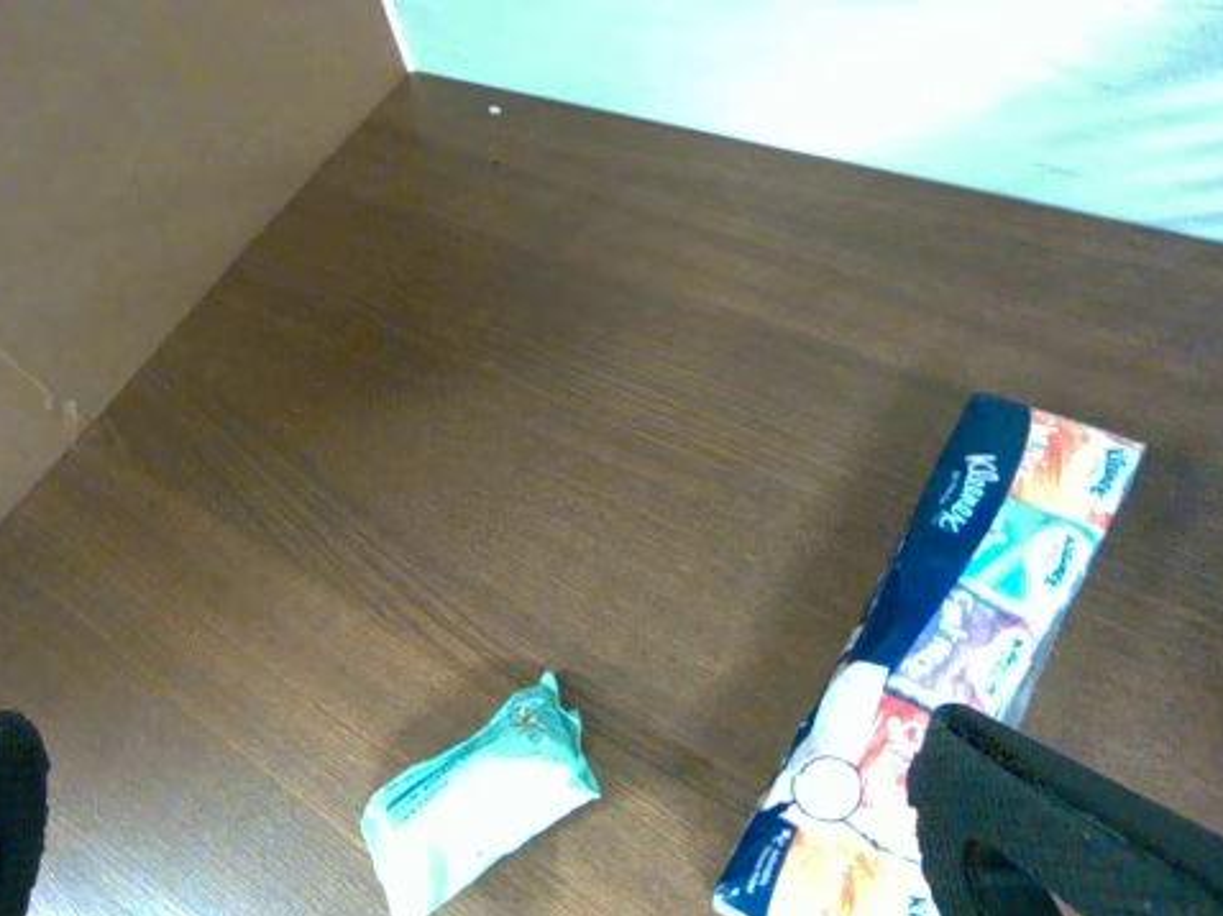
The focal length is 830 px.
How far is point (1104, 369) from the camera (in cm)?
44.7
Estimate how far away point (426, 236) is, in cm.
62.6
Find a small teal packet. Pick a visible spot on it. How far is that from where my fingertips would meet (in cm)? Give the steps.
Where the fingertips would meet: pixel (501, 756), depth ≈ 9.5 cm
Small teal packet: pixel (472, 802), depth ≈ 36.6 cm
Forward = object depth − fingertip depth = 36.6 − 9.5 = 27.1 cm
Right of the fingertips ≈ -1.6 cm
Down from the fingertips ≈ 11.6 cm
Total distance = √(forward² + right² + down²) = √(27.1² + (-1.6)² + 11.6²) = 29.5 cm
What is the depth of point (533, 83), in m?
0.67
